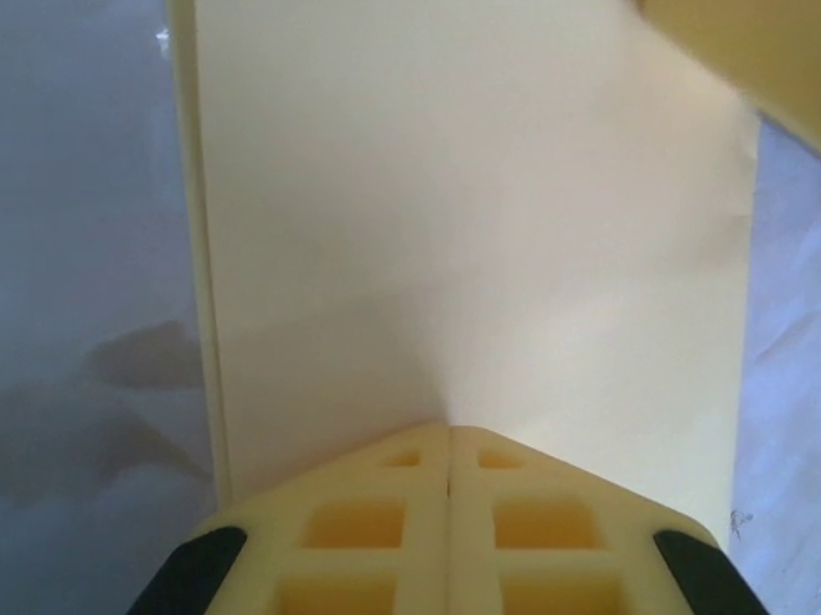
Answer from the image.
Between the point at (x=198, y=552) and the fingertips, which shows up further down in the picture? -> The point at (x=198, y=552).
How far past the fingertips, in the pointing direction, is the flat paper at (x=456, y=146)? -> Approx. 8 millimetres.
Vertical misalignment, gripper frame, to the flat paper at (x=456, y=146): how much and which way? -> 44 millimetres up.
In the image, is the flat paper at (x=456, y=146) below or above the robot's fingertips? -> Above.
